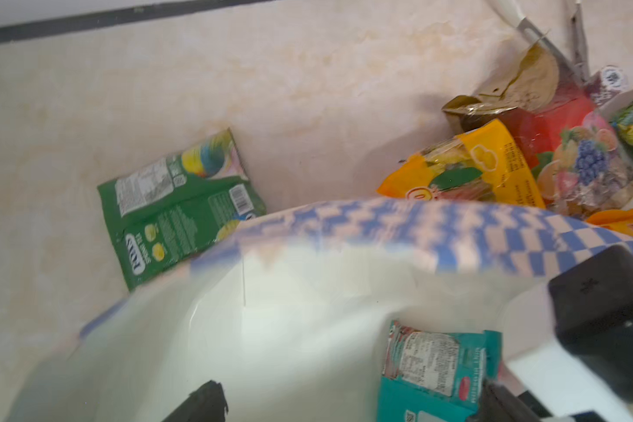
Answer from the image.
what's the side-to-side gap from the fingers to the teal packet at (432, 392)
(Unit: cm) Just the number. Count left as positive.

-8.0

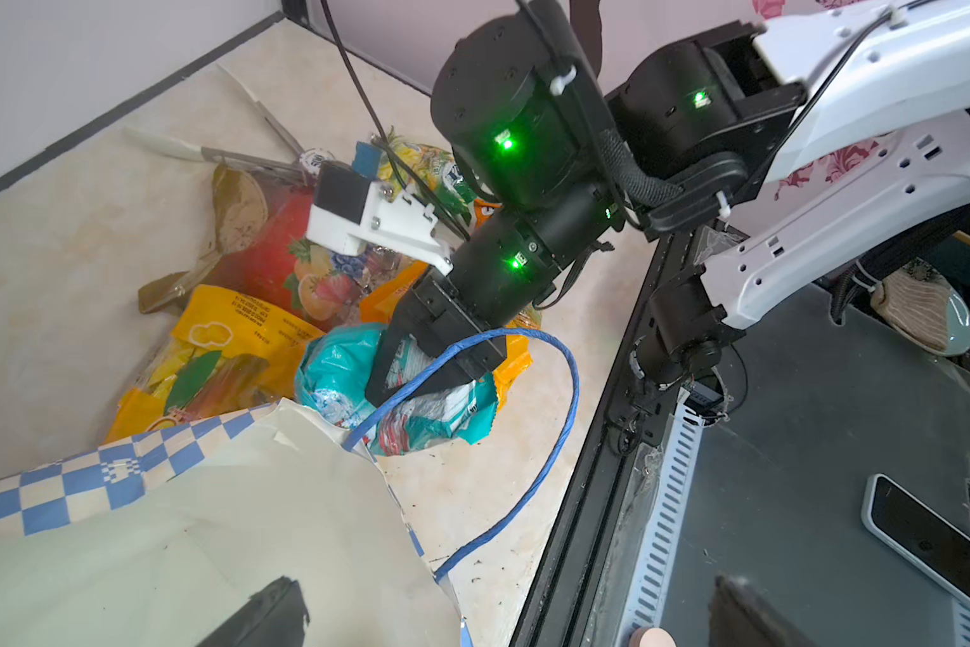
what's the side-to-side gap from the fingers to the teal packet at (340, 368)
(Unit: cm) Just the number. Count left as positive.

11.2

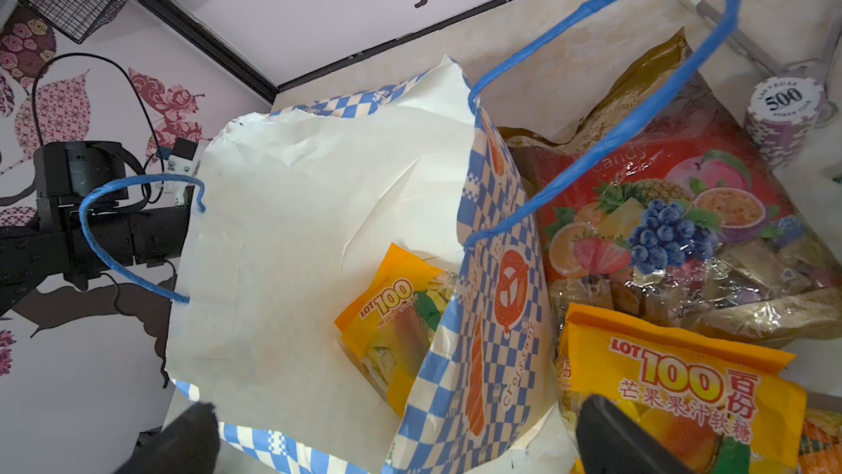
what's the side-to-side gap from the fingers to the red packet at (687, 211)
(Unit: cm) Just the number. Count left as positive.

-22.6

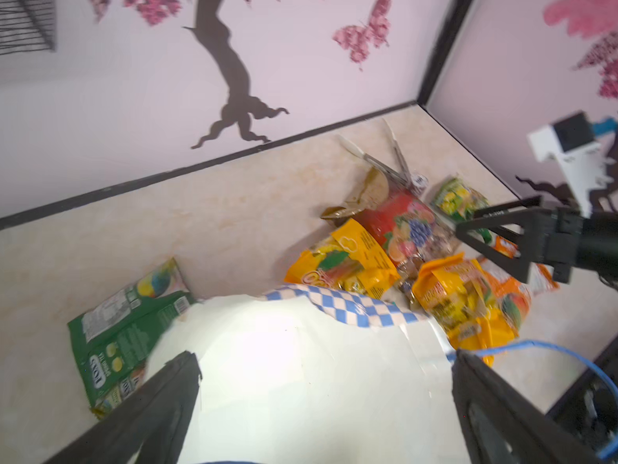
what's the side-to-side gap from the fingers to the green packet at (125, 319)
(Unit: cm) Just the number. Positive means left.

29.9

